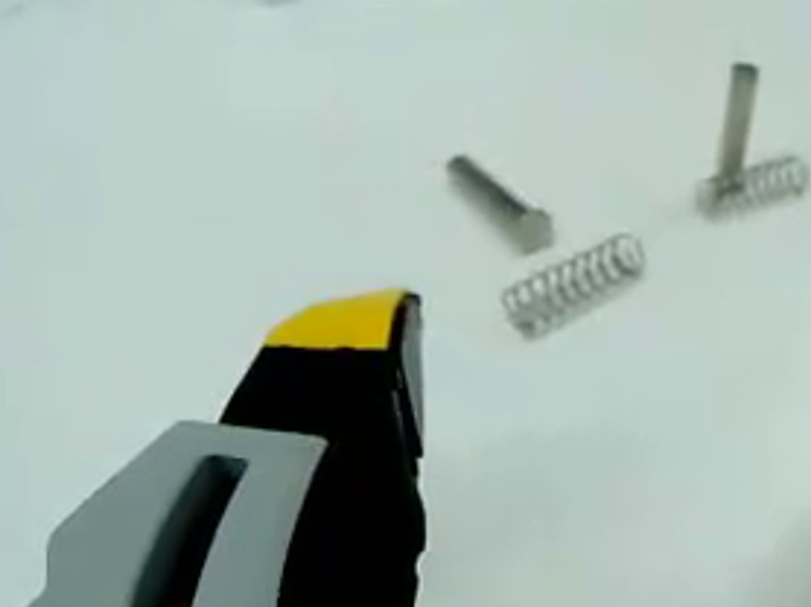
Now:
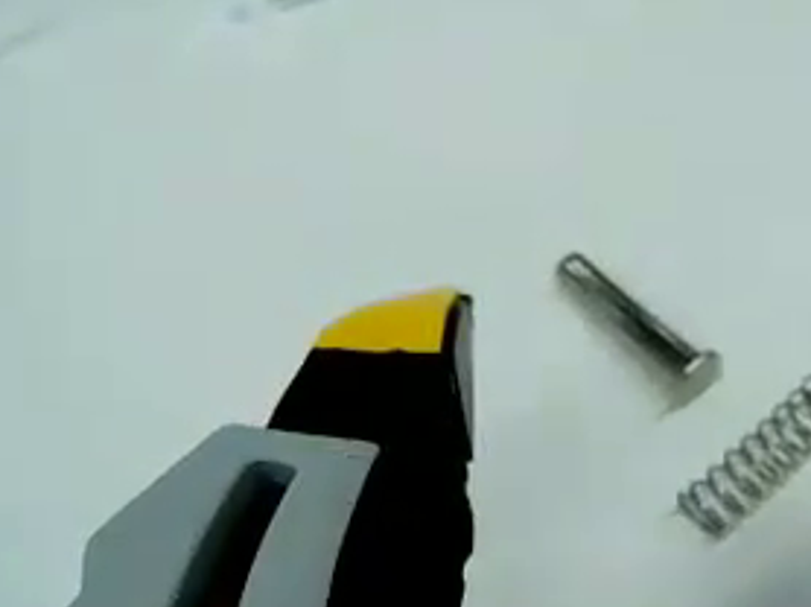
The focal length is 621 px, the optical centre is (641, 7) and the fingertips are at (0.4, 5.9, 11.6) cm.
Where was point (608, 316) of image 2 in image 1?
[478, 199]
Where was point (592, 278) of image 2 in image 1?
[470, 169]
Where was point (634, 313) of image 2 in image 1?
[494, 186]
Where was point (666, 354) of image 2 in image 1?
[512, 211]
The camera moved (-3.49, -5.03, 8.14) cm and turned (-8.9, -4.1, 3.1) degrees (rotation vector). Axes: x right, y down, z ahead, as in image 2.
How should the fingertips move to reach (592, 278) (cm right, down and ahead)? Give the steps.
Same point in image 1: (470, 169)
Lens distortion: significant, but it mostly cancels in the depth
Corrected for the turn = (470, 169) rotated by (8.9, 4.1, -3.1) degrees = (527, 75)
Shift in y = 75 - 278 = -203 px
Pixels from centre = 75 - 7 = 68 px
Depth = (focal length × move down - pixels from centre × move ahead) / shift = (621 × (-5.03) - 68 × 8.14) / (-203) = (-3123.63 - 553.52) / (-203) = -3677.15 / (-203) = 18.1 cm
Right of the camera ≈ -1.5 cm
Down from the camera ≈ 8.5 cm
Offset = (right, down, depth) - fingertips = (-1.5, 8.5, 18.1) - (0.4, 5.9, 11.6) = (-1.9, 2.6, 6.5) cm
Between the fingers? no
